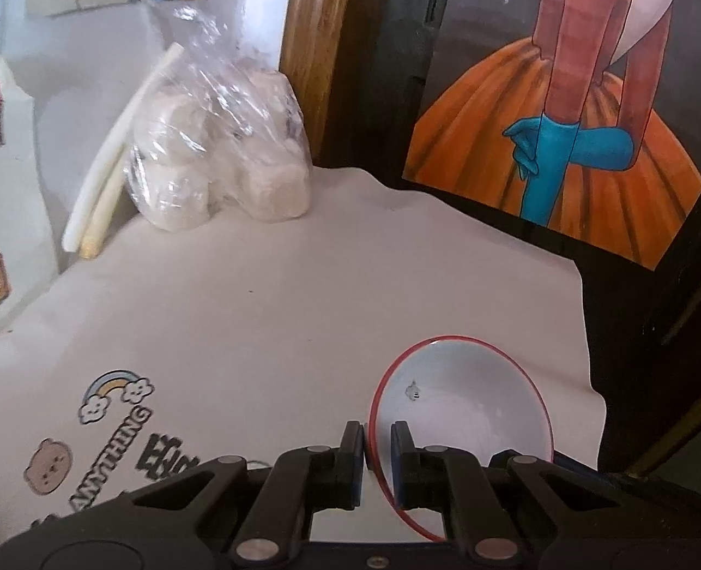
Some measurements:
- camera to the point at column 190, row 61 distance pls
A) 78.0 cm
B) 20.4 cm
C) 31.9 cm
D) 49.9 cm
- C) 31.9 cm
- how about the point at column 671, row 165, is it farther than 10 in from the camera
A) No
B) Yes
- B) Yes
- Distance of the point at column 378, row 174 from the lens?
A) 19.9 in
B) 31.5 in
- B) 31.5 in
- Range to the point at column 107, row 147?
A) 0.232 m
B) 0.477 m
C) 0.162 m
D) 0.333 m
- D) 0.333 m
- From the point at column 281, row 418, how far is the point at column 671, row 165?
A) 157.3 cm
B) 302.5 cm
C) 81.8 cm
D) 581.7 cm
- C) 81.8 cm
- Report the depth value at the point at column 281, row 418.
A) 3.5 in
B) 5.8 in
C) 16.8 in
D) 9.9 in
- D) 9.9 in
